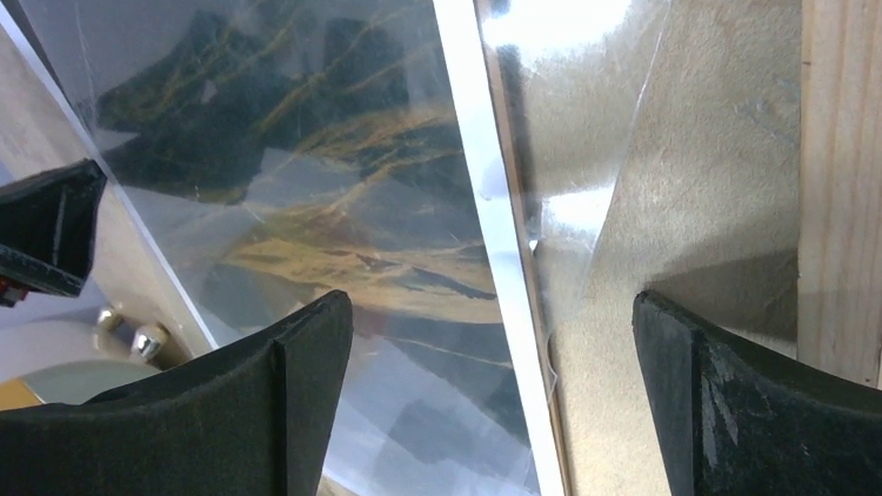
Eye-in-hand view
Input: The gripper must shift which way to line up with the pane at <252, 73>, left or right?
Output: left
Input: how far is the pane at <252, 73> in front of gripper along the direction its pointing
I need it in cm. Leave out the unit.
Output: 8.4
